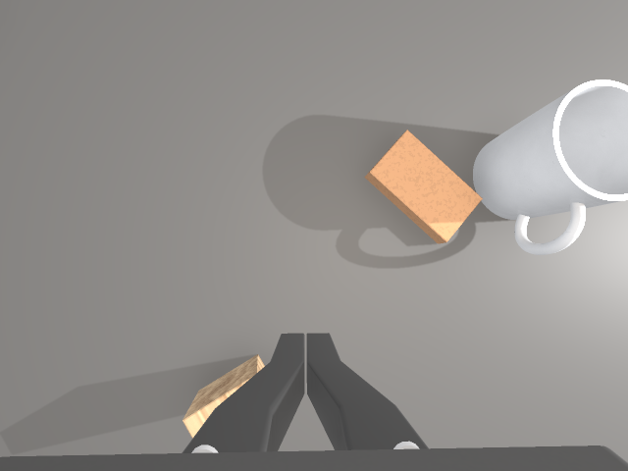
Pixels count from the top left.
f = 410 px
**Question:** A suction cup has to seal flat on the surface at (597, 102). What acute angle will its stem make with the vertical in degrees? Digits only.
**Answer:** 90

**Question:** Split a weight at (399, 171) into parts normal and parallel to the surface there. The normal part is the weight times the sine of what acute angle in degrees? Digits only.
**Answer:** 90

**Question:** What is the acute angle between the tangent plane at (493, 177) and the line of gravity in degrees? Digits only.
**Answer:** 2

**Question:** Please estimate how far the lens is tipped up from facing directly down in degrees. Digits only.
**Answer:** 9

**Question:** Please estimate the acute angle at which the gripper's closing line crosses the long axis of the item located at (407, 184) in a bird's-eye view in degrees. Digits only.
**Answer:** 42

